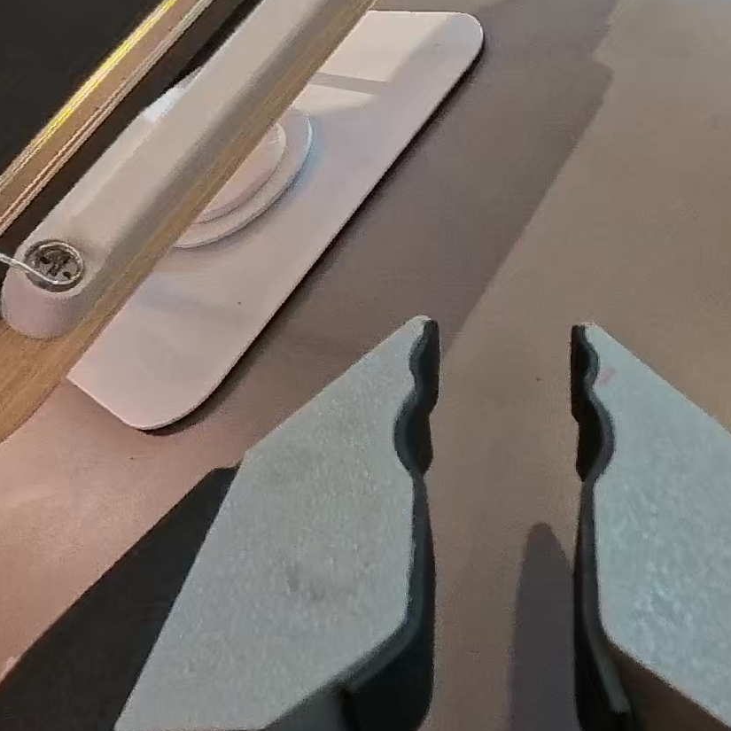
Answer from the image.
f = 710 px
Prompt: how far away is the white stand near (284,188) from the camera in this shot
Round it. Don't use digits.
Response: Thirteen inches

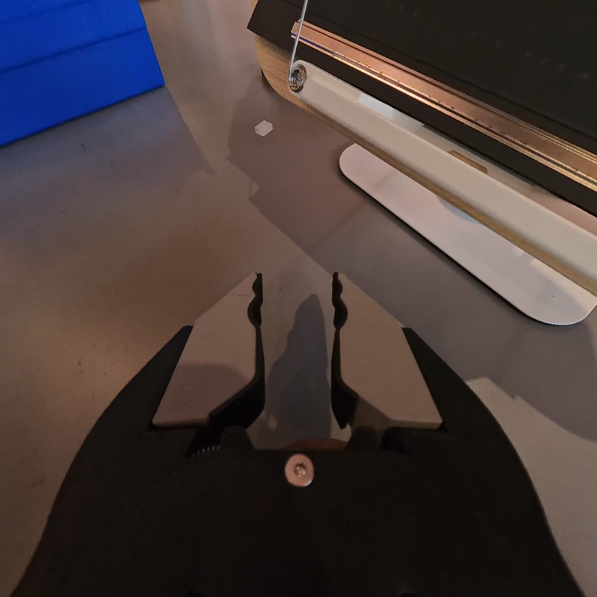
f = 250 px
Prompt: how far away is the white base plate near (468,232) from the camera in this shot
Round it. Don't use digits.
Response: Eight inches

